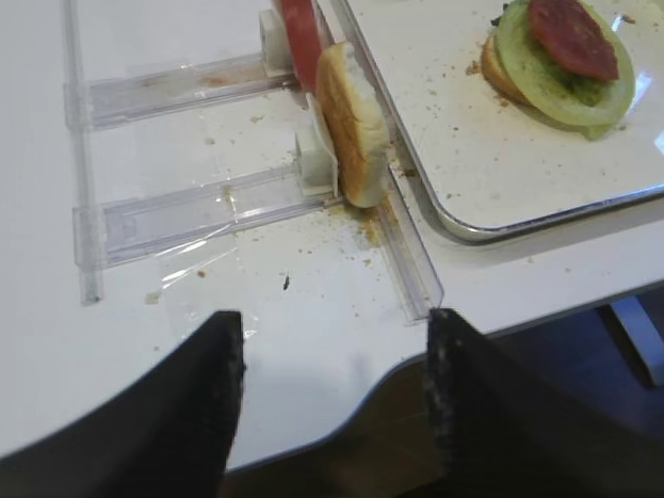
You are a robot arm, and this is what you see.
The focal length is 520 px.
The estimated depth of the spot at (x=159, y=10) from the camera is 15.6 inches.
The spot at (x=301, y=417) sits 10.2 inches from the camera.
The range from the camera to the spot at (x=632, y=158) is 13.0 inches.
